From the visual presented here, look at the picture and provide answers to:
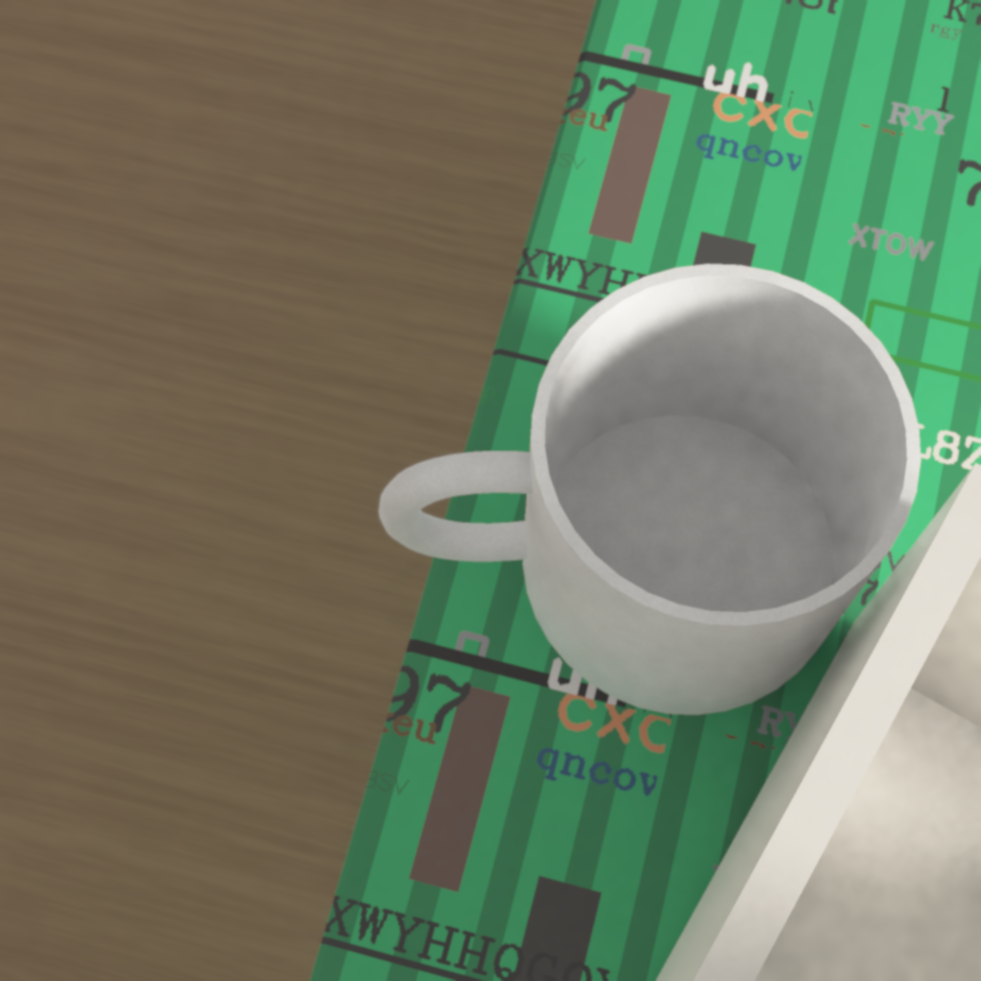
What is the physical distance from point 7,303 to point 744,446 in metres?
0.875

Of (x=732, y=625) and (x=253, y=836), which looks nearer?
(x=732, y=625)

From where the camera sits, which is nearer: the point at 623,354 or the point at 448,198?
the point at 623,354

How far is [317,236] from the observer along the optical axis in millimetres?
1246

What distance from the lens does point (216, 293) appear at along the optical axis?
4.034 ft

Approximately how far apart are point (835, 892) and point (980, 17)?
0.903 ft

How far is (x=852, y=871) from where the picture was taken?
0.430 metres

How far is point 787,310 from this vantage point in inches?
15.83

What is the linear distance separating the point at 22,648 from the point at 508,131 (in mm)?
522

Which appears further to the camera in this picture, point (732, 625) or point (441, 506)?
point (441, 506)

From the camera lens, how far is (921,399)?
1.575 feet

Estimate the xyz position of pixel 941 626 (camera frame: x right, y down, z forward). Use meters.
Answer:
(0.089, 0.027, 0.332)

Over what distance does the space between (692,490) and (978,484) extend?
131 millimetres

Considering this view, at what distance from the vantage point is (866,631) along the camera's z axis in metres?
0.383

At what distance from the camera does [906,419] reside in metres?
0.382

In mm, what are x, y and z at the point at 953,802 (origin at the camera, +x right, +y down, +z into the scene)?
(120, 81, 437)

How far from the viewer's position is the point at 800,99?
0.514 metres
